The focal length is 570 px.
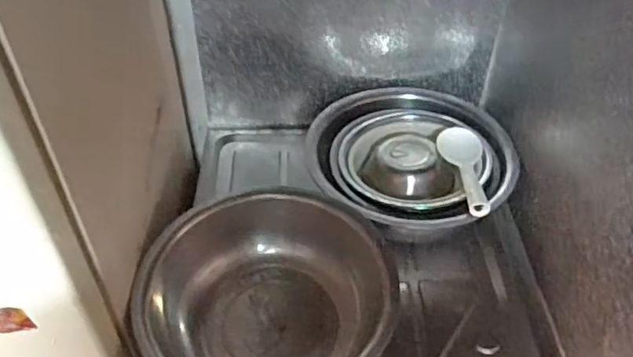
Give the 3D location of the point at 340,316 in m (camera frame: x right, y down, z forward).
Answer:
(0.034, 0.195, 0.804)

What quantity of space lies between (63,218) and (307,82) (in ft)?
2.07

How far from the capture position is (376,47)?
102.8 centimetres

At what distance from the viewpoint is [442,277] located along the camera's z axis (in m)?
0.89

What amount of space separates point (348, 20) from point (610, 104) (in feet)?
1.59

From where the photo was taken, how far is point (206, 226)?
0.80 meters

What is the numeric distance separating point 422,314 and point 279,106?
50.4 cm

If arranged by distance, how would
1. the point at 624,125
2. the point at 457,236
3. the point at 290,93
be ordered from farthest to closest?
the point at 290,93 → the point at 457,236 → the point at 624,125

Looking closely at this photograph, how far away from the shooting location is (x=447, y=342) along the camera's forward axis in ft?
2.62

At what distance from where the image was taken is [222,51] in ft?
3.40

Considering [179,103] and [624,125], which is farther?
[179,103]

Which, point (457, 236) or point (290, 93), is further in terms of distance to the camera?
point (290, 93)

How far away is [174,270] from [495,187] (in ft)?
1.63

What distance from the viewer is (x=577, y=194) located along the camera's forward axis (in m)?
0.73

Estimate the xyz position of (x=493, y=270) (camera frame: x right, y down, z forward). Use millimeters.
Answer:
(278, 144, 894)

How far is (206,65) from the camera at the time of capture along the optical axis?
1057mm

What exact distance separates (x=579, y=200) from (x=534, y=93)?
22.2 cm

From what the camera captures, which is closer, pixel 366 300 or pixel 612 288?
pixel 612 288

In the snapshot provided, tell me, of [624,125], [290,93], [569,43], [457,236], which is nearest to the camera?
[624,125]

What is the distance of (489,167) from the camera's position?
90.3cm

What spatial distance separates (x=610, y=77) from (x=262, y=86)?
24.85 inches

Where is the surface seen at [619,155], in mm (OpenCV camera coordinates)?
(337, -26, 633)

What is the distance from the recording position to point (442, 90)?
3.570ft
